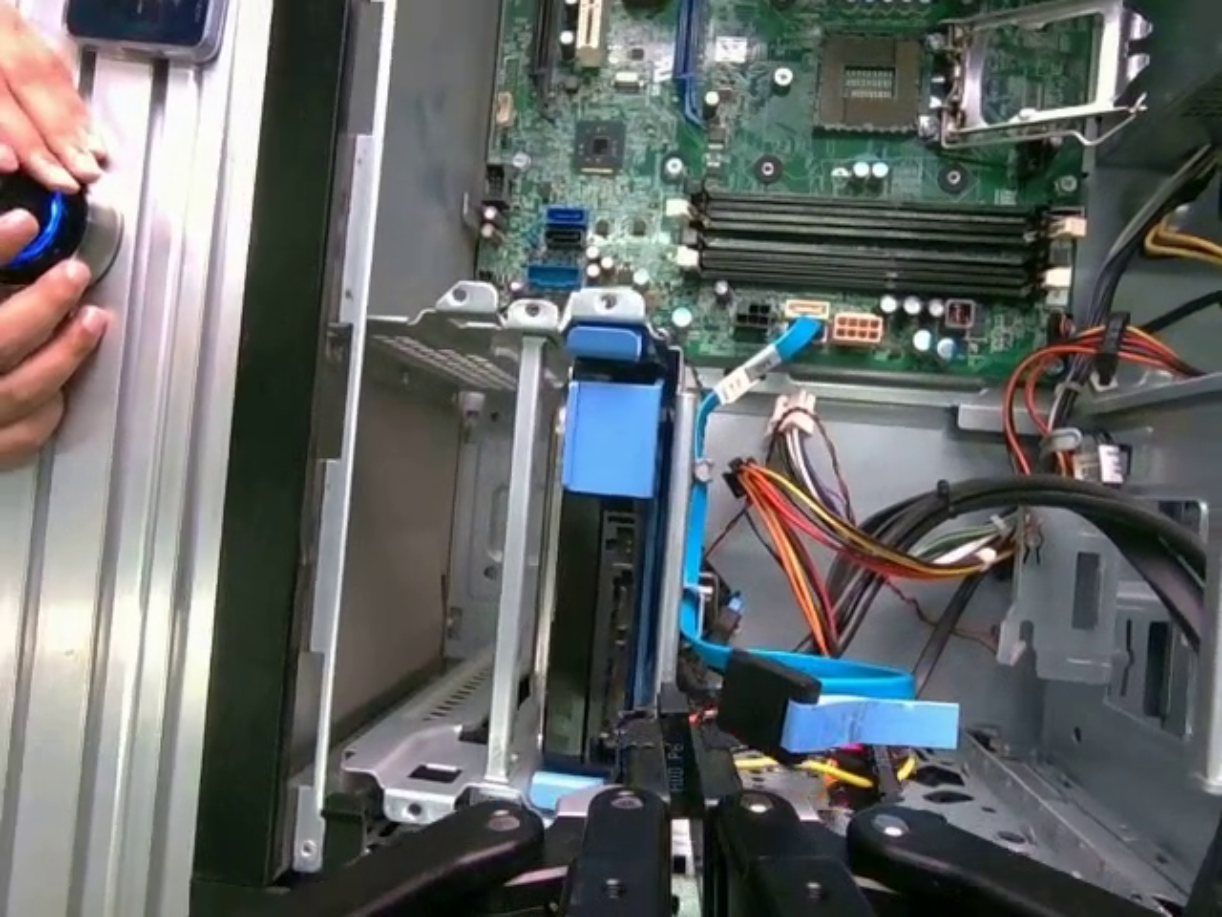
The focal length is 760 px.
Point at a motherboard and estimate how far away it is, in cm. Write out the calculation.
Position in the image: (739, 161)
Edges: (485, 189), (1079, 189)
Apparent span = 1079 - 485 = 594 px
Real span: about 24.2 cm
Depth = focal length * real span / apparent span = 760 * 24.2 / 594 = 31.0 cm
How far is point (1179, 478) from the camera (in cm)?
22.6
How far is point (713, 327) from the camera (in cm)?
31.5
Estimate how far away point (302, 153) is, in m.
0.171
